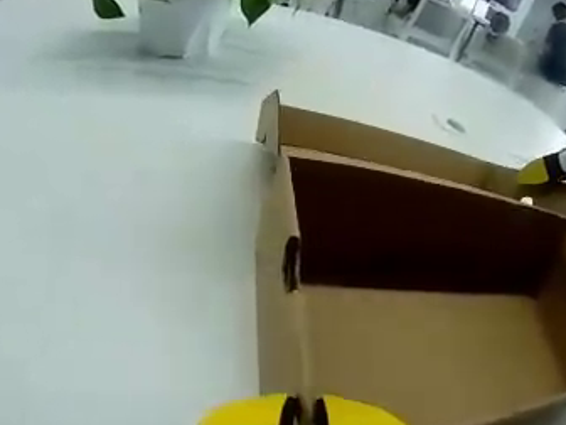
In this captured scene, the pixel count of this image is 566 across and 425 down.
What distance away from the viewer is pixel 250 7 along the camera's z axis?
38.3cm

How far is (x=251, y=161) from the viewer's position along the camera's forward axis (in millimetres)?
343

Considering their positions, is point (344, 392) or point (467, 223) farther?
point (467, 223)

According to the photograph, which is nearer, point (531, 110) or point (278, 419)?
point (278, 419)

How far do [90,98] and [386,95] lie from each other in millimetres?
457

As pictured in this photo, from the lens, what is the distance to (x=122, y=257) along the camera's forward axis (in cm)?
23.3

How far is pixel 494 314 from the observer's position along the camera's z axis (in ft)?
0.829

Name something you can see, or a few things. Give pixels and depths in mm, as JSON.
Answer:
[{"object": "open cardboard shoe box", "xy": [425, 299], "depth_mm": 248}, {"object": "white table", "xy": [4, 231], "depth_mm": 218}]

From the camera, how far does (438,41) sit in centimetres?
234.0

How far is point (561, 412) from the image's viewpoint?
202mm

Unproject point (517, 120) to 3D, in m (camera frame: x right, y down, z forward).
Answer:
(0.601, -0.248, 0.752)

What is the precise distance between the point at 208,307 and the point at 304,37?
2.166 feet

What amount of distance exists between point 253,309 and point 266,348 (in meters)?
0.057

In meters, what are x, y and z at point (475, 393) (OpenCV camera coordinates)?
(0.134, 0.126, 0.198)

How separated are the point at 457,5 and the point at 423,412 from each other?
2818 millimetres

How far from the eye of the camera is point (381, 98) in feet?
1.790

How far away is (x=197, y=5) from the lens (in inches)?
16.63

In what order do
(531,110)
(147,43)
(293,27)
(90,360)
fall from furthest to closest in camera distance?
(531,110) → (293,27) → (147,43) → (90,360)
